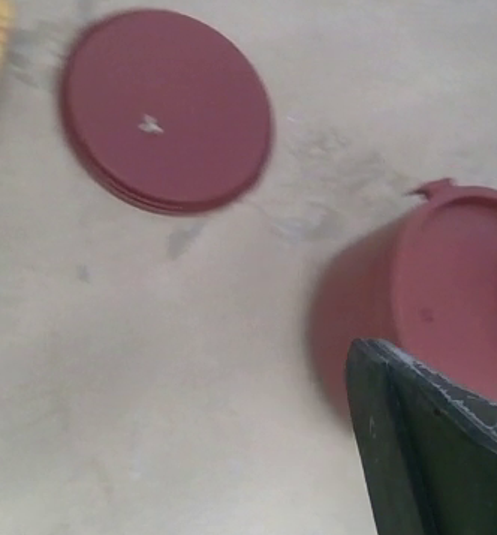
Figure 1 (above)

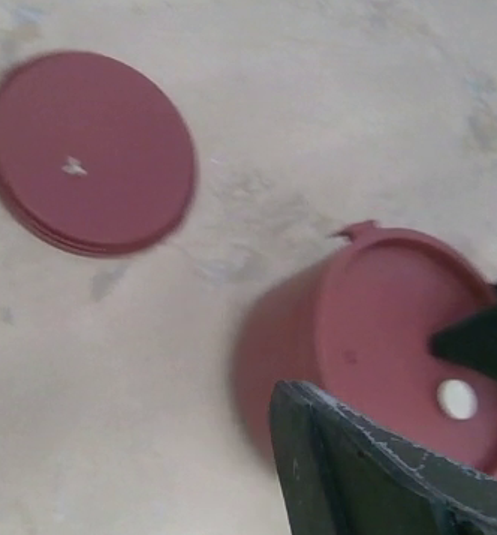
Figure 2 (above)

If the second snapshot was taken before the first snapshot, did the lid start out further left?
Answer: yes
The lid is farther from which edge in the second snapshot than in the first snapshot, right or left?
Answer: right
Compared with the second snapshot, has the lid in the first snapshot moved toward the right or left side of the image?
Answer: right
